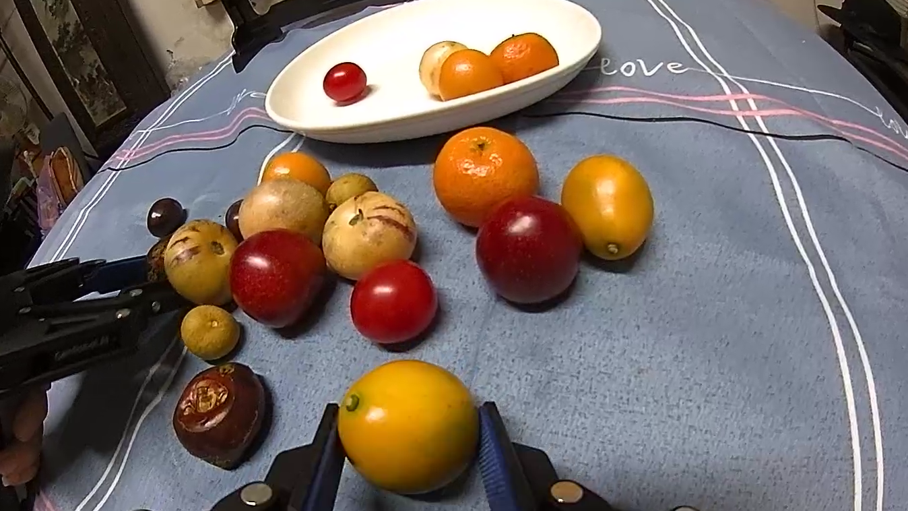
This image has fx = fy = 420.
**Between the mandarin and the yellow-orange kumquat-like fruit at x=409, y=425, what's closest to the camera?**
yellow-orange kumquat-like fruit

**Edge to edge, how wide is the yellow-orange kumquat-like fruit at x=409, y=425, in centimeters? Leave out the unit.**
3.7

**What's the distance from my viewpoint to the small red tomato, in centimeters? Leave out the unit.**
26.3

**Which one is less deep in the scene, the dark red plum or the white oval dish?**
dark red plum

